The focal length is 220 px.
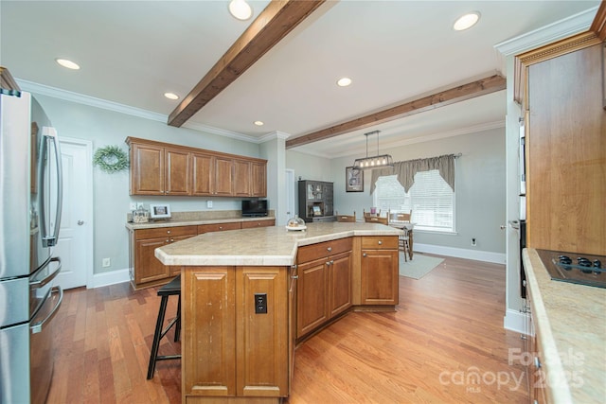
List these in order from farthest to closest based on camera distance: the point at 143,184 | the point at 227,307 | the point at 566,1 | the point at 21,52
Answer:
1. the point at 143,184
2. the point at 21,52
3. the point at 566,1
4. the point at 227,307

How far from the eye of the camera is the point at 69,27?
72.3 inches

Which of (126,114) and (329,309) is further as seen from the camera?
(126,114)

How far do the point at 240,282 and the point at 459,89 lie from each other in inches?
131

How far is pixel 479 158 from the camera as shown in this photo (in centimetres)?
443

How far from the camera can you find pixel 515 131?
202 centimetres

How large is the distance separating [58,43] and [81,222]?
2.20 m

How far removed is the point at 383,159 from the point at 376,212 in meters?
2.17

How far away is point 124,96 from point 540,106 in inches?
171

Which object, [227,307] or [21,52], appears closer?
[227,307]

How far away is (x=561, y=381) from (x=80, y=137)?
15.1 feet

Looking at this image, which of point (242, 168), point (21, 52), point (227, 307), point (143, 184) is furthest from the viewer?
point (242, 168)

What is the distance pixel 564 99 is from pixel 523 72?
337 millimetres

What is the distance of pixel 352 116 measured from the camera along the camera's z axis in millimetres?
3863

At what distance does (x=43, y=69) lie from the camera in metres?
2.41

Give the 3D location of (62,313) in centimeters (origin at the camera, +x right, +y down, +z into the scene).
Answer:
(-260, 121, 240)

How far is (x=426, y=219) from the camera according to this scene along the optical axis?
5199 mm

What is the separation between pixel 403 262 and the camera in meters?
4.27

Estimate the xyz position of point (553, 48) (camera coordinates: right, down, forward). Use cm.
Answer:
(155, -95, 137)

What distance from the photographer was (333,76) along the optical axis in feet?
8.27

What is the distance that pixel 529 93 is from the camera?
147cm

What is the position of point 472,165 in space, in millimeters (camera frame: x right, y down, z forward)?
(3472, -754, 4523)

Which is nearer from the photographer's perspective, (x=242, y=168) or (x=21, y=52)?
(x=21, y=52)
